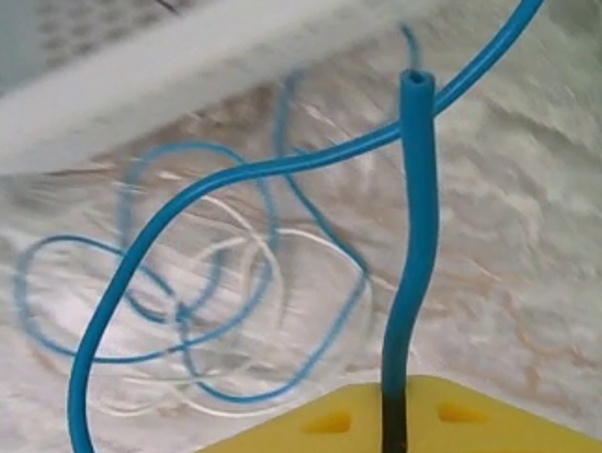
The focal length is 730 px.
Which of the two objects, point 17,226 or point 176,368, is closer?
point 176,368

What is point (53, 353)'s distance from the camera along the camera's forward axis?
308mm

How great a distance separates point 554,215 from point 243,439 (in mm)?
191

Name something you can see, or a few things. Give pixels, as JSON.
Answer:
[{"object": "blue cable", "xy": [410, 181]}]

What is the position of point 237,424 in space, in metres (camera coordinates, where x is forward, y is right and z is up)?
(0.274, -0.022, -0.070)

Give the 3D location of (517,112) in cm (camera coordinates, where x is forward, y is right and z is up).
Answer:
(25.5, 7.8, 4.1)

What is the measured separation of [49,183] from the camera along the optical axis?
1.063 feet

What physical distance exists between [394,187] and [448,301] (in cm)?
4.6

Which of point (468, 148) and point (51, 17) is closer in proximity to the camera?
point (468, 148)

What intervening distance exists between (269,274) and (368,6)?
107 millimetres

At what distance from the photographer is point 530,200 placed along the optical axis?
9.77 inches

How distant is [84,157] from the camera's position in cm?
30.7

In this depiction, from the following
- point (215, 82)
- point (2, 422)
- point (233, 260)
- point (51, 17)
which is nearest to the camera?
point (215, 82)

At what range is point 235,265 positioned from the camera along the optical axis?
28.5cm

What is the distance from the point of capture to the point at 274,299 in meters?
0.277

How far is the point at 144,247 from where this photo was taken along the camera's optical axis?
29.7cm

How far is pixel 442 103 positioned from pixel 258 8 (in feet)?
0.335

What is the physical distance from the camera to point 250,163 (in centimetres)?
28.8
